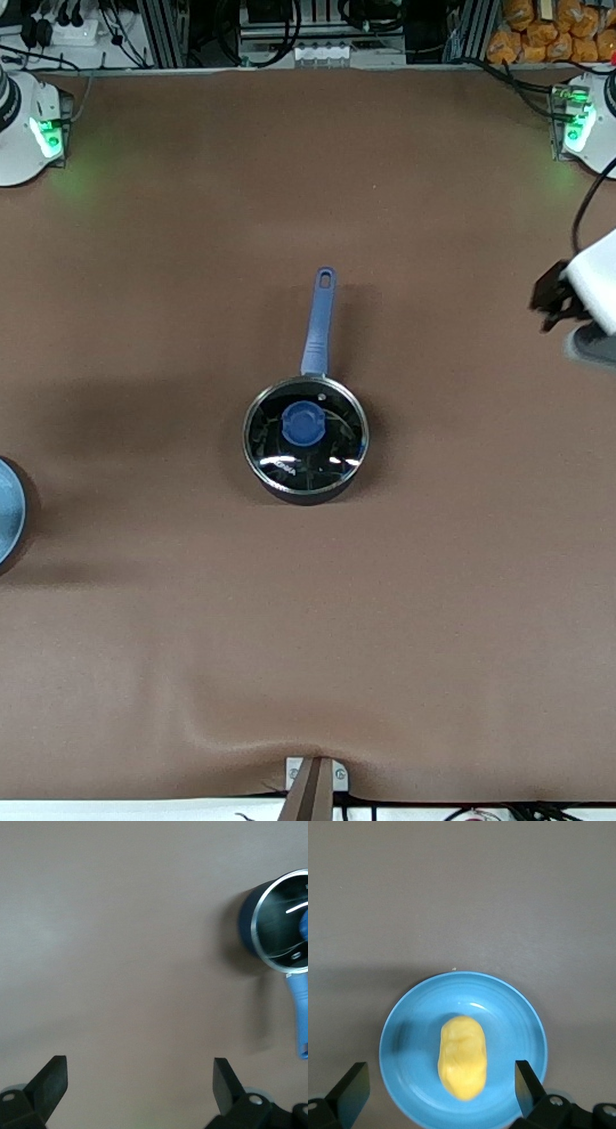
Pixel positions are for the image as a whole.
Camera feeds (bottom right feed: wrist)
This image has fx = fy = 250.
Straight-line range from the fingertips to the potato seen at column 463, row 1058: 94 mm.
